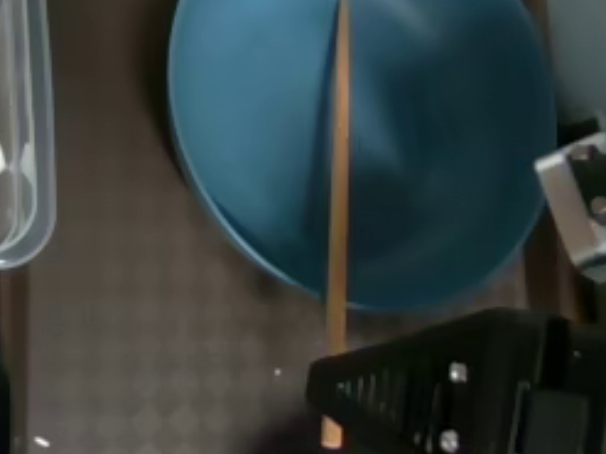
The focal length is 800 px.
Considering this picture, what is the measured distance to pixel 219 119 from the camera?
40.3 centimetres

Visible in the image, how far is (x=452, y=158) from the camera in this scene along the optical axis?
1.484 ft

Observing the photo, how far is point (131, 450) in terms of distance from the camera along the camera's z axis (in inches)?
14.10

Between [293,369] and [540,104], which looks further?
[540,104]

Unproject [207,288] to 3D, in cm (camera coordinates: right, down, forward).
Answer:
(-4.7, 3.0, 38.8)

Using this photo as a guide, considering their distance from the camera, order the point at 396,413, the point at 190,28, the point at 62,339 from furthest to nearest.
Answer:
the point at 190,28 > the point at 62,339 > the point at 396,413

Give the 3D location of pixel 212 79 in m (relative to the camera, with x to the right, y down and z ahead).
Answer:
(-0.046, -0.073, 0.404)

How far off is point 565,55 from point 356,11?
0.128 metres

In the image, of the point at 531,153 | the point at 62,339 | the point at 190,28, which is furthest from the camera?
the point at 531,153

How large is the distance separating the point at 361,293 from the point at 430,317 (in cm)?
6.8

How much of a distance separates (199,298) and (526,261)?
192 mm

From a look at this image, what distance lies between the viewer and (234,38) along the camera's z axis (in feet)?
1.357

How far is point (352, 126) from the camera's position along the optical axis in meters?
0.439

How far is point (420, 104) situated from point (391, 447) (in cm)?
23.3

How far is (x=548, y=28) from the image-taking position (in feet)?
1.667

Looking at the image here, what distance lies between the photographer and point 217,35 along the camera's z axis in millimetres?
406

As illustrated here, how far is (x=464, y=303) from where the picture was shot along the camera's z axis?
45.3 cm

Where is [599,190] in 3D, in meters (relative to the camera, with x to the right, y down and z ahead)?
(0.091, -0.011, 0.277)

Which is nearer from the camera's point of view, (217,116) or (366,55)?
(217,116)

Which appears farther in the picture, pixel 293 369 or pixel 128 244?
pixel 293 369

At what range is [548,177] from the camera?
286mm

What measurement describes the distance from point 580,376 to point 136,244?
0.206 m

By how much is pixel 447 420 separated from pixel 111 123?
0.210 m
